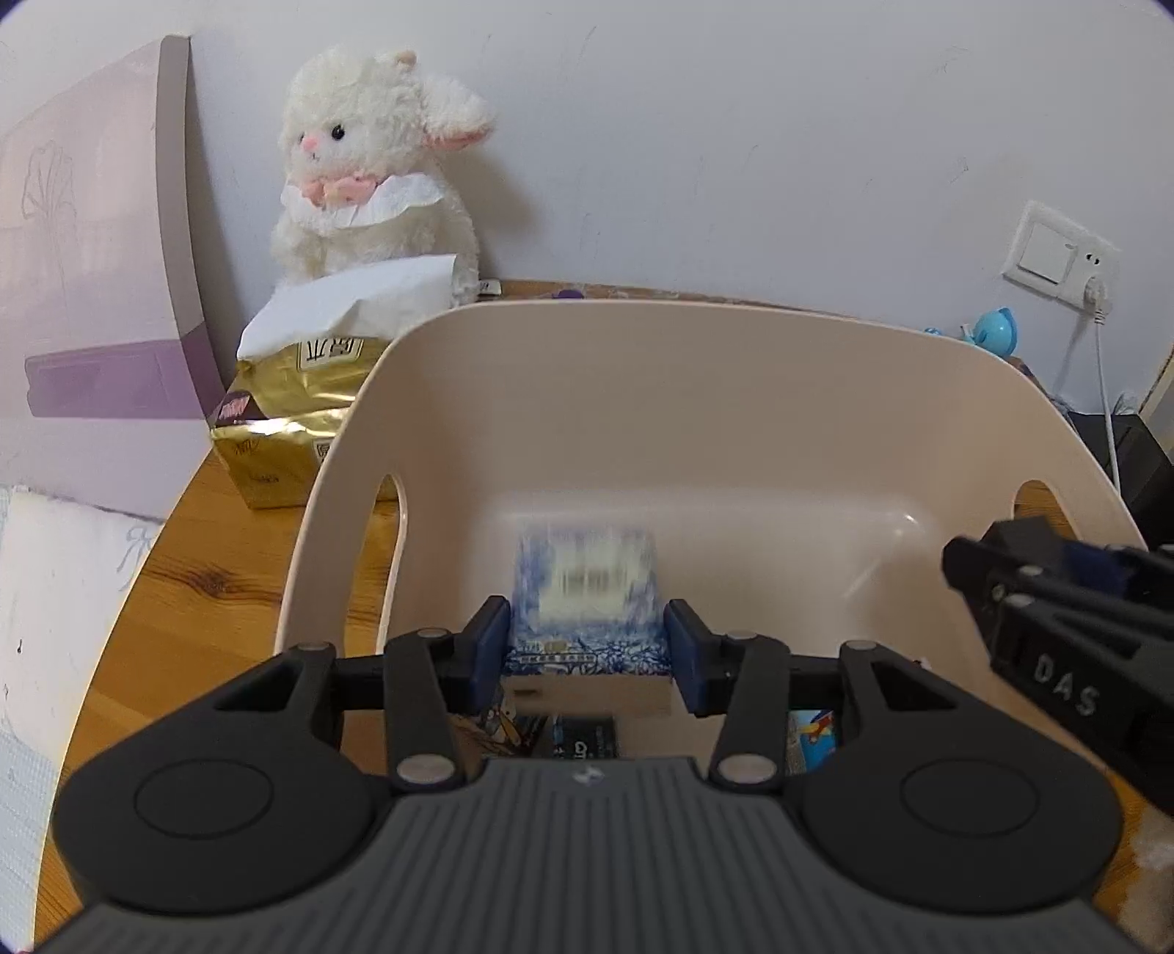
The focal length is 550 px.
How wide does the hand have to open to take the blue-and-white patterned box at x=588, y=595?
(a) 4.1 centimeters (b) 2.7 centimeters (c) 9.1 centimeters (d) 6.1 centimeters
a
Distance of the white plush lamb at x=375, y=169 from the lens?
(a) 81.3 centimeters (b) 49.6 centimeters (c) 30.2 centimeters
c
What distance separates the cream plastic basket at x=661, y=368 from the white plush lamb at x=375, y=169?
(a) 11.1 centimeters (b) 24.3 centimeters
b
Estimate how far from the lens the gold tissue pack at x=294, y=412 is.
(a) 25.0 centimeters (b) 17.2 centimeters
a
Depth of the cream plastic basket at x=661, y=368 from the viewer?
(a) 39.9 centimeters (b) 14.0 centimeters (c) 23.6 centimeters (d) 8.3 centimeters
c
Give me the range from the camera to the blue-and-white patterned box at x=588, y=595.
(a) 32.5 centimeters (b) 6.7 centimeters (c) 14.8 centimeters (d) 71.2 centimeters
c
